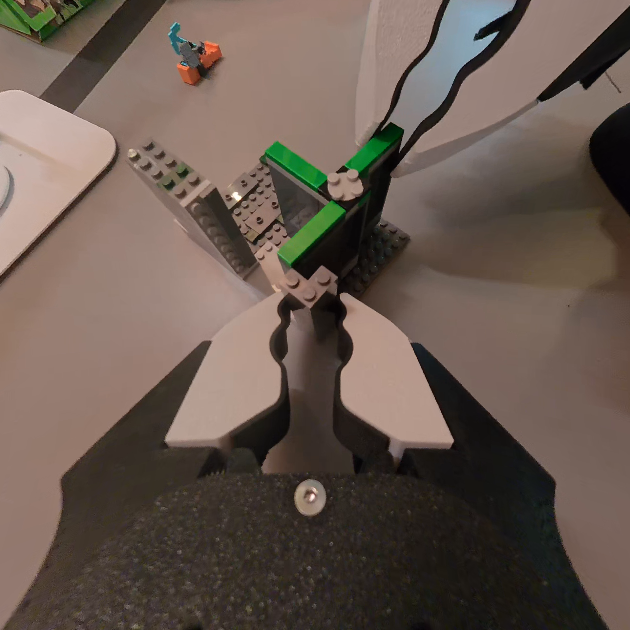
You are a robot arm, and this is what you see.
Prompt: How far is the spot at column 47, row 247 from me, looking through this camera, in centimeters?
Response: That's 20.2 centimeters.

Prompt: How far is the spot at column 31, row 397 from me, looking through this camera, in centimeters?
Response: Approximately 16.8 centimeters.

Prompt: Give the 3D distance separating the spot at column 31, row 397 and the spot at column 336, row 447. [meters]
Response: It comes to 0.195 meters.

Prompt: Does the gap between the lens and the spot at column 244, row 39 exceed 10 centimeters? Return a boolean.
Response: True

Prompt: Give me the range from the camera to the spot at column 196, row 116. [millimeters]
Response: It's roughly 232 millimeters from the lens.

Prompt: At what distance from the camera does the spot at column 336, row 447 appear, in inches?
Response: Around 5.8 inches.

